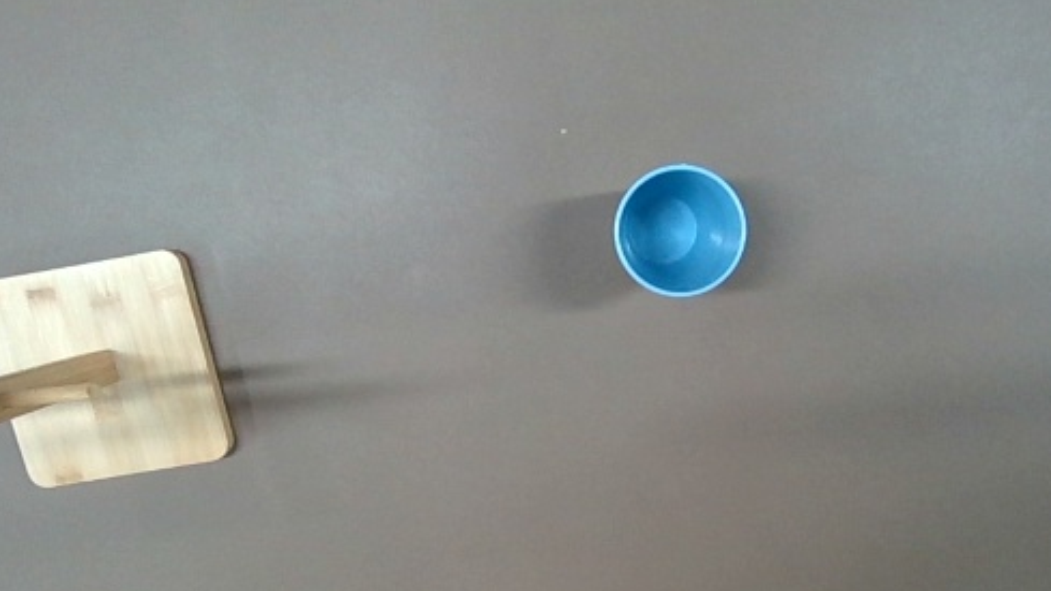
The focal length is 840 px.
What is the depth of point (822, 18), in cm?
57.2
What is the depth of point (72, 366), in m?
0.560
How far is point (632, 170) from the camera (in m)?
0.594
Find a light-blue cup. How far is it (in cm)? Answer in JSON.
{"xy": [680, 222], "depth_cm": 59.6}
